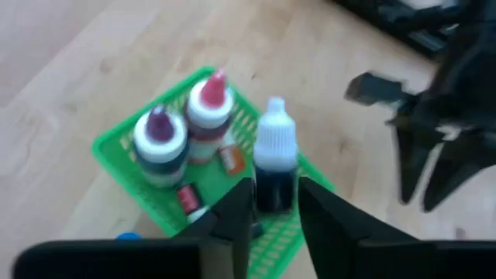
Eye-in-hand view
After flipping this image so left swaps with right, is the green basket at column 127, row 158 on the right or left?
[a] right
[b] left
[a]
One statement says the green basket at column 127, row 158 is right of the image centre; another says it is left. Which should be rejected, the second or the first?
[a] the first
[b] the second
[a]
